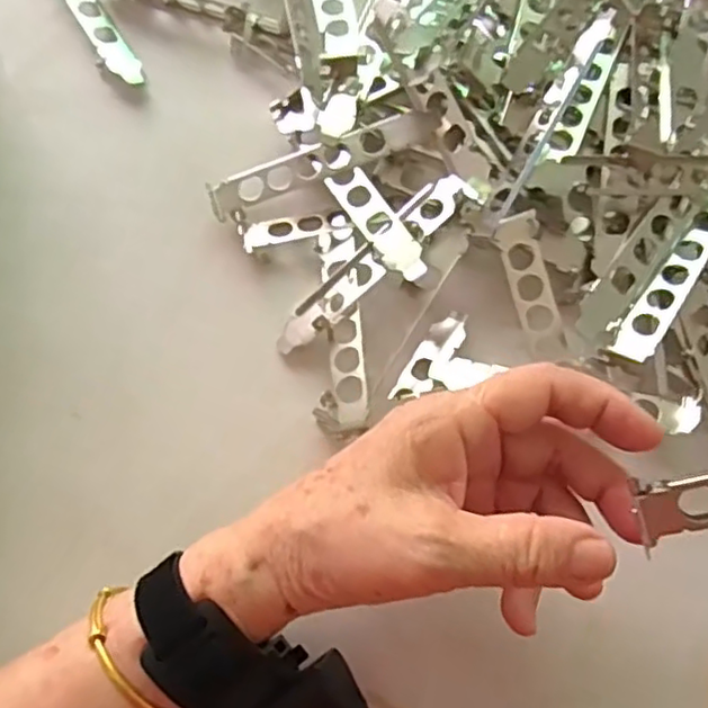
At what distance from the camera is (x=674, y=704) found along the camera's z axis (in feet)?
1.039

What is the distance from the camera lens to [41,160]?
39.1cm

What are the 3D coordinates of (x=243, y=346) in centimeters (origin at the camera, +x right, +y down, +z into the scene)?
(-5.6, -0.3, 36.5)

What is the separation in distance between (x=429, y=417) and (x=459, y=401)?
0.013 metres

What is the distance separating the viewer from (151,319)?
0.373m

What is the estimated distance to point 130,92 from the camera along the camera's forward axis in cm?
40.3

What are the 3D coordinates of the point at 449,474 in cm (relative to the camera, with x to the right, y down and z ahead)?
(3.4, 4.3, 25.4)

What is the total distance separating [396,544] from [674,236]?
8.52 inches

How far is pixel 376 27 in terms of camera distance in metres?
0.396

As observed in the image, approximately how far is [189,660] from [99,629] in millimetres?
39

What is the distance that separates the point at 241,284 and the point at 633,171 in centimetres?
19.7

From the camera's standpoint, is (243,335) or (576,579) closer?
(576,579)

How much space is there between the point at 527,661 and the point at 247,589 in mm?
150

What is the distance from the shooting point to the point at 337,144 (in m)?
0.372

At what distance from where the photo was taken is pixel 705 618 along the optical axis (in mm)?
330

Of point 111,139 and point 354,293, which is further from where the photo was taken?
point 111,139

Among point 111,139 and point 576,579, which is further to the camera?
point 111,139

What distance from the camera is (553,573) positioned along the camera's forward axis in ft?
0.771

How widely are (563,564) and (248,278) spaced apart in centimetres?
21.7

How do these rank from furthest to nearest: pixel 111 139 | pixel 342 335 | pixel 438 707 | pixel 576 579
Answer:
pixel 111 139 → pixel 342 335 → pixel 438 707 → pixel 576 579

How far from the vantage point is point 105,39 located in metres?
0.404

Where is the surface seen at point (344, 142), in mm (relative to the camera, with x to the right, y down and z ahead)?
(-5, -104, 372)

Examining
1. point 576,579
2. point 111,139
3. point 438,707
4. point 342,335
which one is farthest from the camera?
point 111,139
